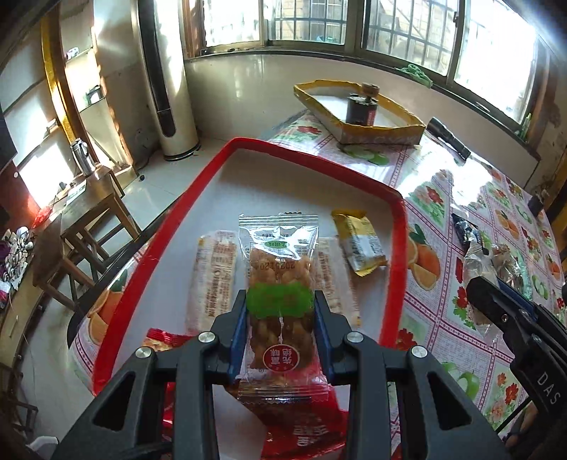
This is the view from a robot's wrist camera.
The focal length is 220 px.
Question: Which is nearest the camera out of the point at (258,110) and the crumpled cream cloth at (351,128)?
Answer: not visible

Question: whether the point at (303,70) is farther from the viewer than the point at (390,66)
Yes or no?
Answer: yes

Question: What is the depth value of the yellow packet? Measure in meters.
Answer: 0.176 metres

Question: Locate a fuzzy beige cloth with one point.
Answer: not in view

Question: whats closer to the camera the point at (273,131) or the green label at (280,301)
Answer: the green label at (280,301)

